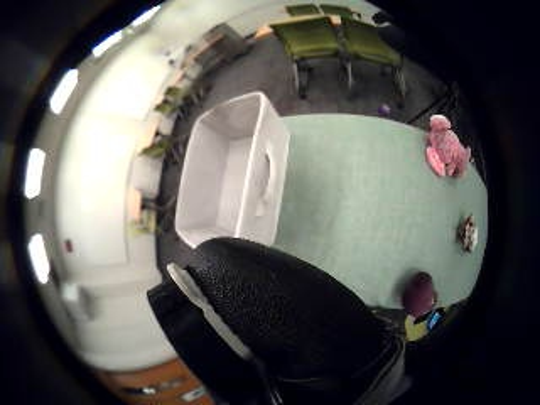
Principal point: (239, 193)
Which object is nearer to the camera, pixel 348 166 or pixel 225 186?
pixel 348 166

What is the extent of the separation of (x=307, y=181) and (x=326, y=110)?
1.052 metres

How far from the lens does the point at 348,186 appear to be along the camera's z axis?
0.823 ft

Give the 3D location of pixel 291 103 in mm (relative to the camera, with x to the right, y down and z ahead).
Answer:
(504, -889, 1073)

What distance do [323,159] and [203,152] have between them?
0.325 meters

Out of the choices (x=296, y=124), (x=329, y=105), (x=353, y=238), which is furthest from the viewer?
(x=329, y=105)

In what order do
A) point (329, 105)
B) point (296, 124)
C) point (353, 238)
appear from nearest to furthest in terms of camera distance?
point (353, 238)
point (296, 124)
point (329, 105)

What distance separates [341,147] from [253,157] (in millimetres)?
246

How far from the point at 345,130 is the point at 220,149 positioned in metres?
0.364

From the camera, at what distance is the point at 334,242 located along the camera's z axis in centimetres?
25.2

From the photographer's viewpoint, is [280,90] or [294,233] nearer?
[294,233]

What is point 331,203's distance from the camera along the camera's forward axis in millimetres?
270

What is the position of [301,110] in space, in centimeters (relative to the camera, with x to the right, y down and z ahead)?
(56.7, -77.3, 100.9)

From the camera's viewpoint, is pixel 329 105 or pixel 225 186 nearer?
pixel 225 186

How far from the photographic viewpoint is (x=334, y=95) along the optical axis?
0.808 meters

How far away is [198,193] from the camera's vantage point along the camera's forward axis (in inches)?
14.40

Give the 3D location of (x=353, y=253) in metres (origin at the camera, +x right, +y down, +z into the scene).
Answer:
(0.262, 0.139, 0.221)

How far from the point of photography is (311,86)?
948 millimetres

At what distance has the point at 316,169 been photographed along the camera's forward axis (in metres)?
0.300

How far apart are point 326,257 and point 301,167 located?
0.235 metres

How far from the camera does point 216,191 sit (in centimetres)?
41.0

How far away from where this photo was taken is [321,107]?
0.893 m

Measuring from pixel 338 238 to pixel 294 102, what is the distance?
4.339 ft
